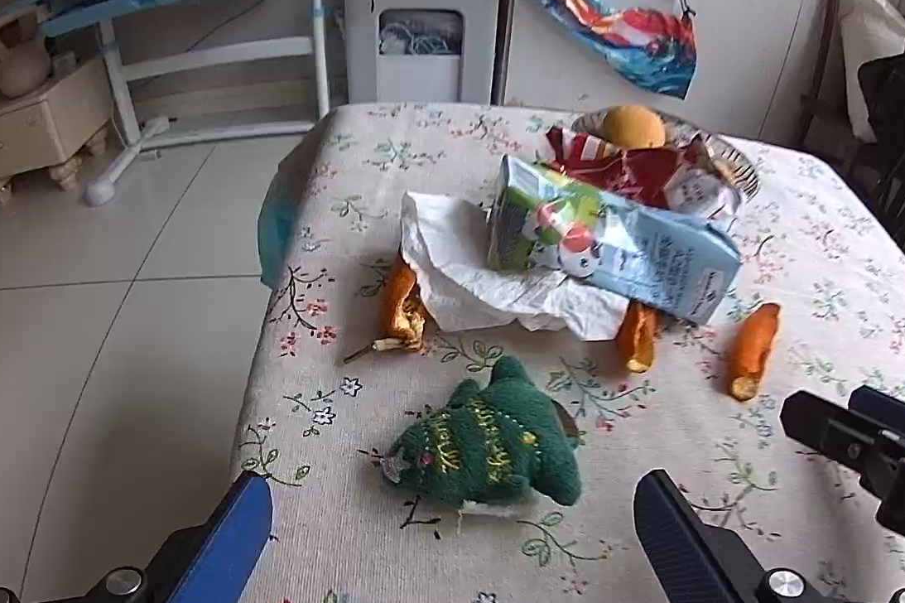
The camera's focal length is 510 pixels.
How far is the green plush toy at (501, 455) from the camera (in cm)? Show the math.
Actual span ≈ 5.3 cm
Opposite edges: (441, 504), (558, 410)
Span in the image = sqrt((558 - 441)^2 + (504 - 410)^2) = 150 px
Distance from the camera = focal length * actual span / span in the image = 510 * 5.3 / 150 = 18.0 cm
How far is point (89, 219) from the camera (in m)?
0.997
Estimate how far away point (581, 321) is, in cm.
21.3
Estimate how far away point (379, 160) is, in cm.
32.7
